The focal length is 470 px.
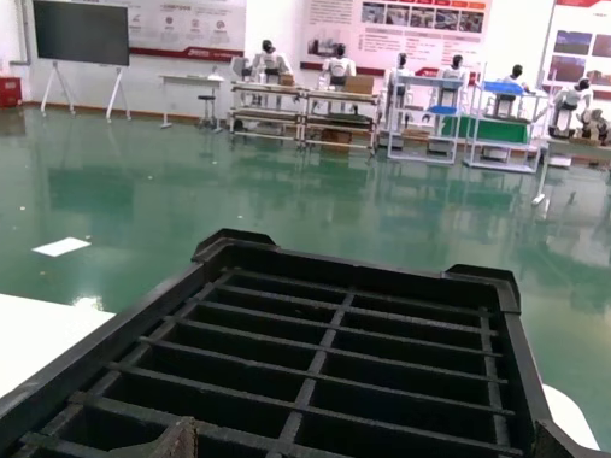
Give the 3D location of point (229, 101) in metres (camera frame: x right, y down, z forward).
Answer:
(-1.044, -1.762, 6.624)

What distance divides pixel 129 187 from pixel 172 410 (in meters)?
3.884

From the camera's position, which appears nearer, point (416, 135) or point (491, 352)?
point (491, 352)

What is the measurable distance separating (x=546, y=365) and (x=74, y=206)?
3122mm

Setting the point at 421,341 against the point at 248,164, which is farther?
the point at 248,164

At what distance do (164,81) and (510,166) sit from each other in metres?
4.737

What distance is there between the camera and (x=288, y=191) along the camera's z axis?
4.188m

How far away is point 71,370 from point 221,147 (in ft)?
18.487

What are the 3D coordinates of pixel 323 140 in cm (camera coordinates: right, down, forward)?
(24.0, -114.7, 613.1)

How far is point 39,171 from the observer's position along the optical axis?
418.7 cm

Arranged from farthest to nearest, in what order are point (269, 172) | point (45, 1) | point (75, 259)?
point (45, 1), point (269, 172), point (75, 259)

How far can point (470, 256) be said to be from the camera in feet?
9.964

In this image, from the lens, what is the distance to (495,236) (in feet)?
11.368

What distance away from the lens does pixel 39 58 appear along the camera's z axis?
21.824ft

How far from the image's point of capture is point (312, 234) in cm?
320.5

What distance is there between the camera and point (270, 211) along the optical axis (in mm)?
3631

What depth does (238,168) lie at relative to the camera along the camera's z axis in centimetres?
489.7

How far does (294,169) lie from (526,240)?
8.146 feet

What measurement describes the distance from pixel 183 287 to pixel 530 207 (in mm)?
4432

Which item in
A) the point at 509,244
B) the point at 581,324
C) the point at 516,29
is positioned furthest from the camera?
the point at 516,29

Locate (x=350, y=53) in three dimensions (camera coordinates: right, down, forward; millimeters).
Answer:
(589, -2301, 6164)

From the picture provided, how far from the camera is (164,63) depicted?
21.561 ft
